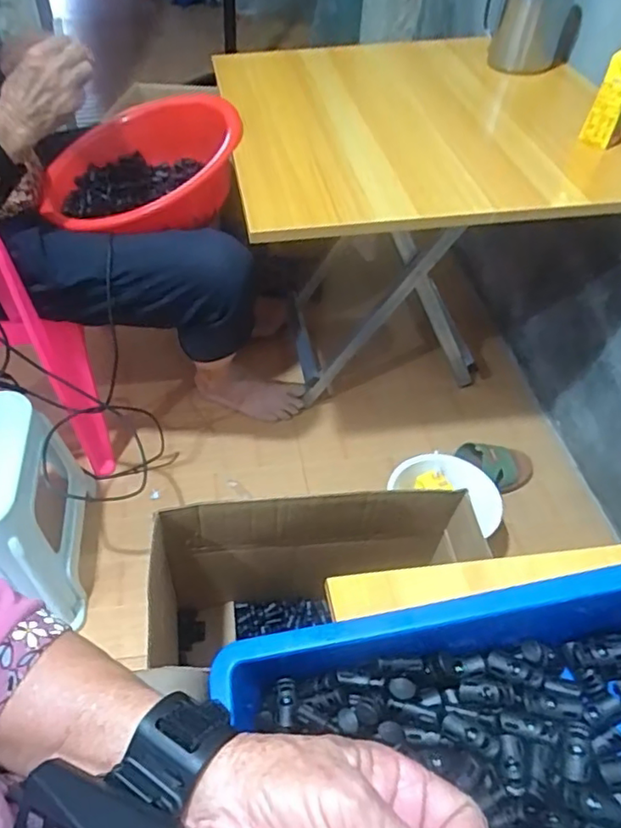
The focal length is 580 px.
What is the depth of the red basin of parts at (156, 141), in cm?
94.8
